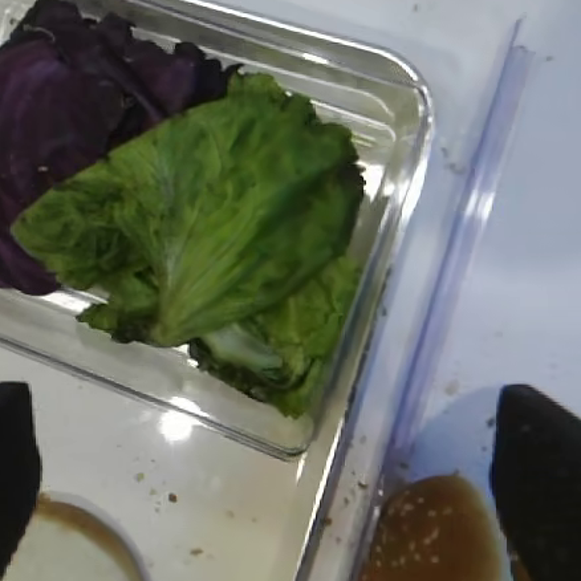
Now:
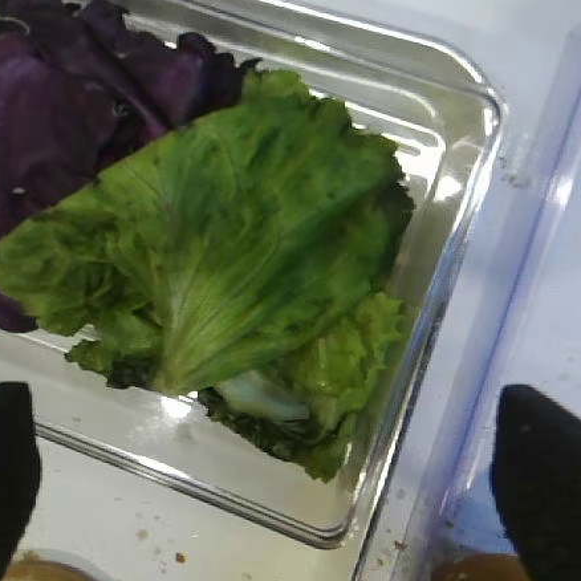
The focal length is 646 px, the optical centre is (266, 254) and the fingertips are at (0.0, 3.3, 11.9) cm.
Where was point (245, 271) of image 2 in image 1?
[227, 236]
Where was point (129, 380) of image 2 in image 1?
[131, 335]
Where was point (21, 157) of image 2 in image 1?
[46, 142]
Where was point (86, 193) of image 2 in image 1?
[99, 166]
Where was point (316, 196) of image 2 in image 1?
[285, 173]
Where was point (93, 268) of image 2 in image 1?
[103, 233]
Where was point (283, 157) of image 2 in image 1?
[259, 141]
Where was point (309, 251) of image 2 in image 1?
[281, 220]
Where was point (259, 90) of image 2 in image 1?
[241, 89]
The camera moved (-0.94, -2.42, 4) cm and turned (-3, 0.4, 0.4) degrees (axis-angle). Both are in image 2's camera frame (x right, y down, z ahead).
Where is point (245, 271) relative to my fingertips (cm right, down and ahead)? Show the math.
Match in image 1: (227, 236)
Lens distortion: small
Without the rotation = (227, 236) rotated by (3, -0.4, -0.4) degrees = (222, 202)
Shift in y = 202 - 271 = -69 px
Pixels from centre = 202 - 254 = -52 px
Depth = (focal length * move down - pixels from centre * move ahead) / shift = (646 * (-2.42) - (-52) * 4) / (-69) = (-1563.32 - (-208)) / (-69) = -1355.32 / (-69) = 19.6 cm
Right of the camera = (x - centre x) * depth / focal length = (245 - 266) * 19.6 / 646 = -0.6 cm
Down from the camera = (y - centre y) * depth / focal length = (271 - 254) * 19.6 / 646 = 0.5 cm
Offset = (right, down, depth) - fingertips = (-0.6, 0.5, 19.6) - (0.0, 3.3, 11.9) = (-0.6, -2.8, 7.7) cm
If I closed now, would that point be between the fingertips? no
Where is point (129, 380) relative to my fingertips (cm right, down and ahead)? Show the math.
Match in image 1: (131, 335)
Lens distortion: small
Without the rotation = (131, 335) rotated by (3, -0.4, -0.4) degrees = (127, 302)
Shift in y = 302 - 380 = -78 px
Pixels from centre = 302 - 254 = 48 px
Depth = (focal length * move down - pixels from centre * move ahead) / shift = (646 * (-2.42) - 48 * 4) / (-78) = (-1563.32 - 192) / (-78) = -1755.32 / (-78) = 22.5 cm
Right of the camera = (x - centre x) * depth / focal length = (129 - 266) * 22.5 / 646 = -4.8 cm
Down from the camera = (y - centre y) * depth / focal length = (380 - 254) * 22.5 / 646 = 4.4 cm
Offset = (right, down, depth) - fingertips = (-4.8, 4.4, 22.5) - (0.0, 3.3, 11.9) = (-4.8, 1.1, 10.6) cm
If I closed now, would that point be between the fingertips? no
